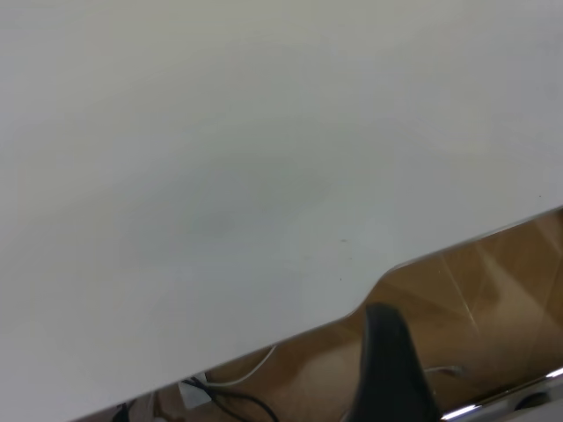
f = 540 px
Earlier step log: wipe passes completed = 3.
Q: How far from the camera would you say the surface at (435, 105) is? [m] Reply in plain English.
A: Somewhere near 0.476 m.
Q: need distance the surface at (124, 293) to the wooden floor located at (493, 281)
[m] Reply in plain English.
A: Approximately 1.034 m.
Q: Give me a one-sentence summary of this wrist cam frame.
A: A mostly bare pale tabletop fills the view, with a brown floor, some cables and a blurry dark object visible past its edge.
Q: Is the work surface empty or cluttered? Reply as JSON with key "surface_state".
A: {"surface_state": "empty"}
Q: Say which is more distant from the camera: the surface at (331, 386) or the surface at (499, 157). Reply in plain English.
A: The surface at (331, 386) is further away.
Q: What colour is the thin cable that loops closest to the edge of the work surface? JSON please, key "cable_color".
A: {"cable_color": "white"}
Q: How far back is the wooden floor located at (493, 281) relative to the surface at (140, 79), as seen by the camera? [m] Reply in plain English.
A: It's 0.777 m farther away.
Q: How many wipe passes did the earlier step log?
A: The earlier step logged 3 wipe passes.
